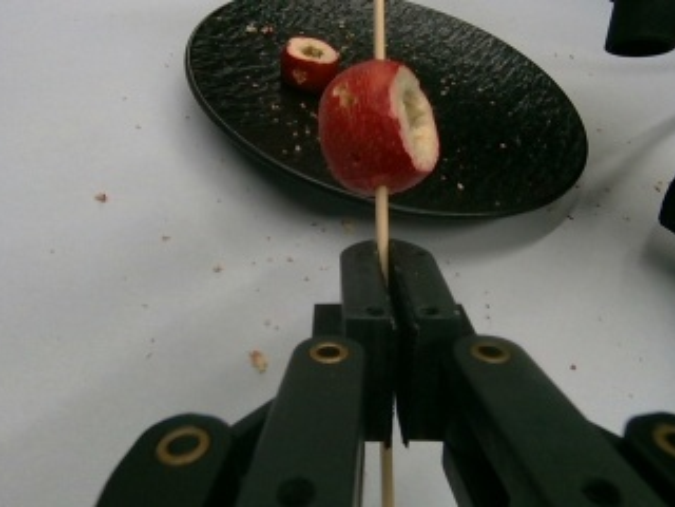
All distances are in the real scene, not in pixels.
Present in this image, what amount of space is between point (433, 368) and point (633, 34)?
0.162m

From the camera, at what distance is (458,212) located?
176 millimetres

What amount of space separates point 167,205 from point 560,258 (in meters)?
0.170

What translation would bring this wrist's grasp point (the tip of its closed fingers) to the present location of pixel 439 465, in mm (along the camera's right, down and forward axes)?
(21, 55, 21)

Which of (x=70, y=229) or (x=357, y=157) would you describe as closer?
(x=357, y=157)

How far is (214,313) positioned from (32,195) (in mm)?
87

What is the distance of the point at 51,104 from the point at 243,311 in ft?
0.463

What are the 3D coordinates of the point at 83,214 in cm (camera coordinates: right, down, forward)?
(-9.5, -1.5, 17.0)

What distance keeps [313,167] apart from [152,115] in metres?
0.090

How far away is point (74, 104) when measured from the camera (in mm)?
210

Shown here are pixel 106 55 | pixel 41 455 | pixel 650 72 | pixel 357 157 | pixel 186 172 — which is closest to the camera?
pixel 357 157

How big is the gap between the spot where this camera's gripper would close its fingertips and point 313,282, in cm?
6.0

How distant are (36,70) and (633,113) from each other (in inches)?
14.46

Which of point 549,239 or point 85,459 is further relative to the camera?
point 549,239

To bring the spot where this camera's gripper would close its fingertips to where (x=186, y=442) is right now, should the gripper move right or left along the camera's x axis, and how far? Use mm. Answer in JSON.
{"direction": "left", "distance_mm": 28}

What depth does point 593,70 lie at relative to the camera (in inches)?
13.88

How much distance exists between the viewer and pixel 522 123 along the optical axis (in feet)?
0.820

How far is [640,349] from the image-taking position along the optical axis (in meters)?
0.179

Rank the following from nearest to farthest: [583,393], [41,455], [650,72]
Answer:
[41,455] < [583,393] < [650,72]

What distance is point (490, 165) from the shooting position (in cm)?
21.9

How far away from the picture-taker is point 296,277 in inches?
6.70

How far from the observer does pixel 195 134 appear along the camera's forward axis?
213 millimetres

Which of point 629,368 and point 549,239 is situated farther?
point 549,239

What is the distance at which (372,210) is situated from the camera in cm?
20.2

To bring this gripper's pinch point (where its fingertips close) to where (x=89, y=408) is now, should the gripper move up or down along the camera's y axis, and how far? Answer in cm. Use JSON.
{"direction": "down", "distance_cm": 3.6}

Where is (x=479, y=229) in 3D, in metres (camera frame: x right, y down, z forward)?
(0.064, -0.011, 0.207)

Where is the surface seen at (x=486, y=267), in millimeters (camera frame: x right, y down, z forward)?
(62, 6, 192)
